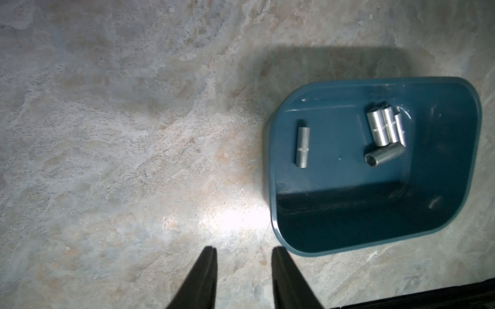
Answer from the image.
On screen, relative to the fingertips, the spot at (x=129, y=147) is higher.
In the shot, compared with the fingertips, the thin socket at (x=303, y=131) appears higher.
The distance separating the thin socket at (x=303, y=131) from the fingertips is 16.1 centimeters.
